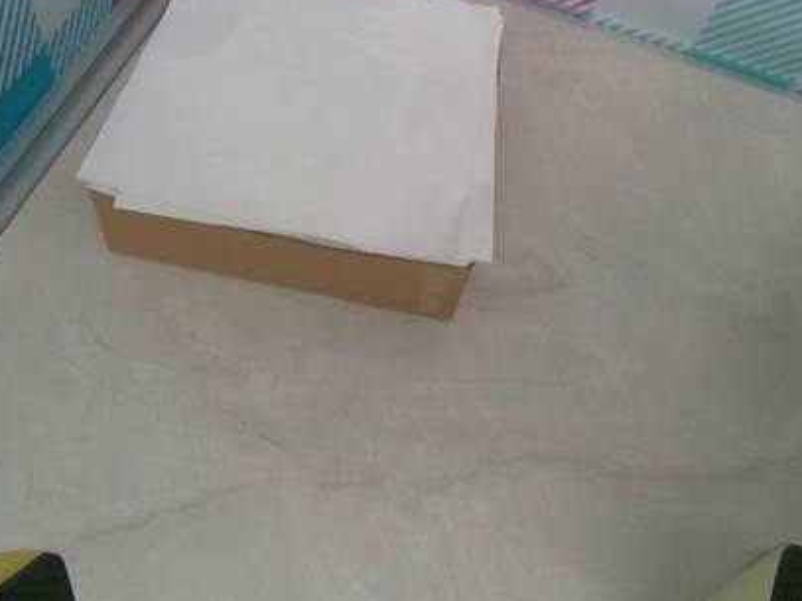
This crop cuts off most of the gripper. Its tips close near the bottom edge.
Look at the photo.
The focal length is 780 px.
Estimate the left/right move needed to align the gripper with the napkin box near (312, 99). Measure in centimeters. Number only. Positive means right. -6.0
